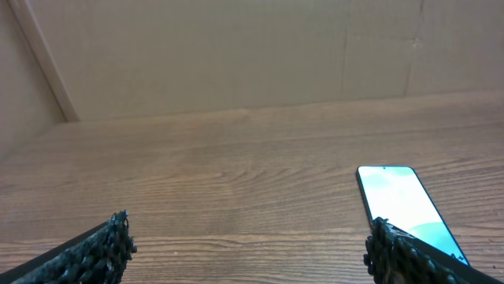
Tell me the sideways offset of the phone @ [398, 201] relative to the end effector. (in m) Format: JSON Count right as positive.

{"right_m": 0.173}

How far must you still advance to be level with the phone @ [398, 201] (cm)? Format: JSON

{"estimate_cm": 17.1}

